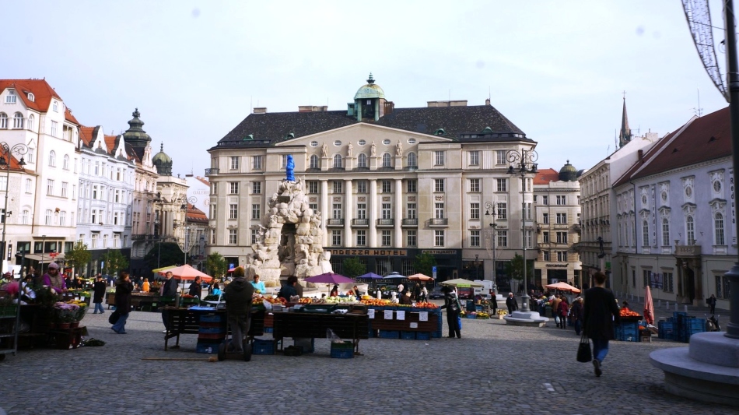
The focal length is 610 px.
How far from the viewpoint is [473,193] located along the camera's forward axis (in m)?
66.9

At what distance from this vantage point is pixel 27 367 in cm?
1037

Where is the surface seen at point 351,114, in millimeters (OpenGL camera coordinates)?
(-2131, 11365, -74438)

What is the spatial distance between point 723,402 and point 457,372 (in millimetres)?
4195

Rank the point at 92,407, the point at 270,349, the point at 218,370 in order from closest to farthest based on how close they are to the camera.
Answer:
the point at 92,407 < the point at 218,370 < the point at 270,349

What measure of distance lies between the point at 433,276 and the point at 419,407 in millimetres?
53399

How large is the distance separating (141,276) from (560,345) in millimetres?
67908

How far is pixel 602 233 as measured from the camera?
64562mm

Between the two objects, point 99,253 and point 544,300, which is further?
point 99,253

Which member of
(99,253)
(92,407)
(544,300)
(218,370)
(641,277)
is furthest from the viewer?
(99,253)

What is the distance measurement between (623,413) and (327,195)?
63.2m

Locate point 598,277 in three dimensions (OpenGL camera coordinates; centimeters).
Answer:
(383, -117, -1021)

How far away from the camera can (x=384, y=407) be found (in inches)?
306

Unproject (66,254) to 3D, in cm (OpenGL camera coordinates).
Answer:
(-2676, -419, -5400)

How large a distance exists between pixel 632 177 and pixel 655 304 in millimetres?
12617

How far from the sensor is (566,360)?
12.6 metres

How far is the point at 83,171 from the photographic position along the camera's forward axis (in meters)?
63.8

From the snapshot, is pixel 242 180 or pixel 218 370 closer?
pixel 218 370

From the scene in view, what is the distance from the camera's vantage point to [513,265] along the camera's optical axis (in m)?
62.1

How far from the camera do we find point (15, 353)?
10891mm

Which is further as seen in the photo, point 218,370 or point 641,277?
point 641,277

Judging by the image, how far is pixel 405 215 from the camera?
223 feet

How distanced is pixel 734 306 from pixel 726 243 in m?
35.0
